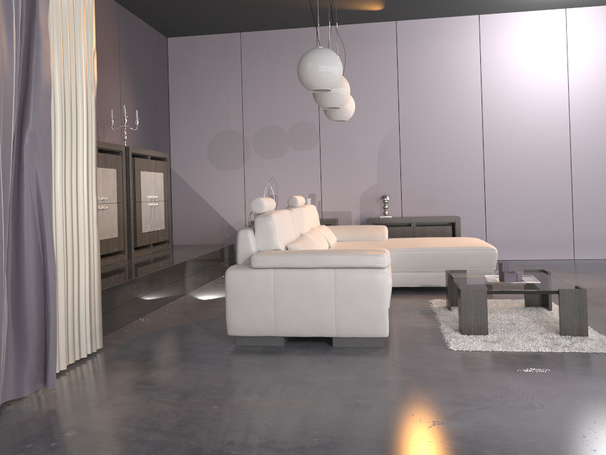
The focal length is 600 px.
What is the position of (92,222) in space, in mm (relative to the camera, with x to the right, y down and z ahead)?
(-1189, -29, 3364)

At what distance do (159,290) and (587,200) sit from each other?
5193mm

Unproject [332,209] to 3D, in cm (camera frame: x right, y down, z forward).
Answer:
(37, -23, 762)

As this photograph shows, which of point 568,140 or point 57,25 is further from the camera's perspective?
point 568,140

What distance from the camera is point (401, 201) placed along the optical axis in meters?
7.52

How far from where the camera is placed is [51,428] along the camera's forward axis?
233 centimetres

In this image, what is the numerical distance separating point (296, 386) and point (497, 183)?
5.30m

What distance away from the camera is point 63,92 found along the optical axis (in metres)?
3.08

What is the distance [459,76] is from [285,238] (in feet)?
14.5

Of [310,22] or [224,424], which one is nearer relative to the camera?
[224,424]

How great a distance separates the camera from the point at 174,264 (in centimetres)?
515

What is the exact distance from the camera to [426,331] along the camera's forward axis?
379cm

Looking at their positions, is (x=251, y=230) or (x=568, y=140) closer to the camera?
(x=251, y=230)

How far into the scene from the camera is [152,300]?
4647 millimetres

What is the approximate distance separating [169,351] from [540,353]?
79.5 inches

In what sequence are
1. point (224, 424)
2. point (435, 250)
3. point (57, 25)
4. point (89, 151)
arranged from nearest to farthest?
point (224, 424) < point (57, 25) < point (89, 151) < point (435, 250)

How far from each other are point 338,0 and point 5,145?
16.2 feet

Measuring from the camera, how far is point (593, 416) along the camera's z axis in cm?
235

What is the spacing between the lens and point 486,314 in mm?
3591

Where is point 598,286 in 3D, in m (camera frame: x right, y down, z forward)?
(2.58, 0.50, 5.34)

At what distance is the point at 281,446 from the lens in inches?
84.0

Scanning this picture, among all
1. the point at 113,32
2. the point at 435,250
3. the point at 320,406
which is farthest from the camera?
the point at 113,32

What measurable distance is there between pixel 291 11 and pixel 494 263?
375cm
